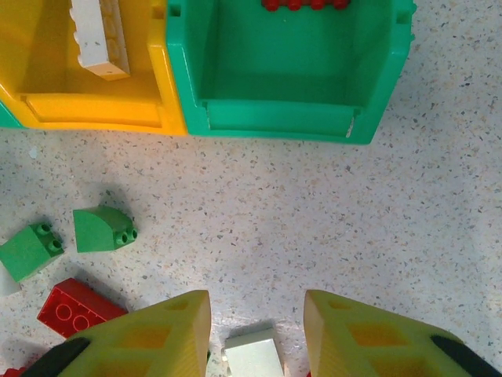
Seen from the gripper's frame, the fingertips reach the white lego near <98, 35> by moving 106mm to the left, 76mm up and 162mm forward.
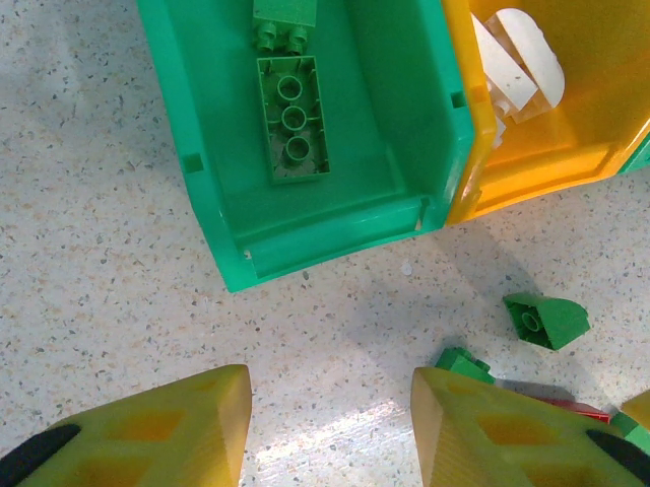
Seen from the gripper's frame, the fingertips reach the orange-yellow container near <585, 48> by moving 148mm to the right, 70mm up and 193mm forward.
